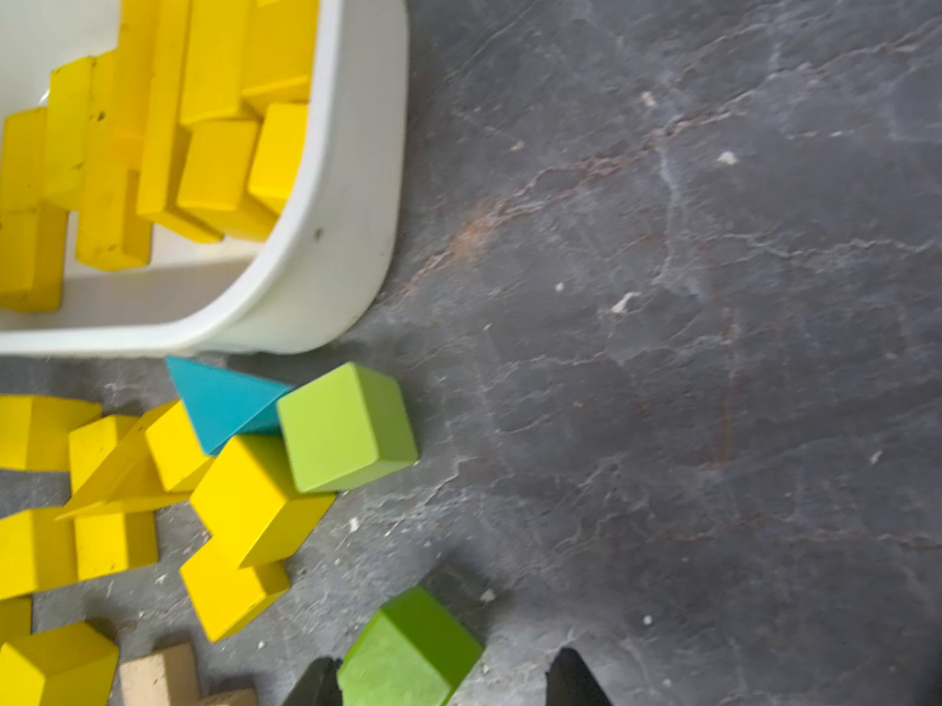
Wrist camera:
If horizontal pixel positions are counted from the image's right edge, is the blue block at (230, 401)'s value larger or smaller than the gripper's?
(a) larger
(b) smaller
(a)
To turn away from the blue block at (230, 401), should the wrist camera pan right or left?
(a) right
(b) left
(a)
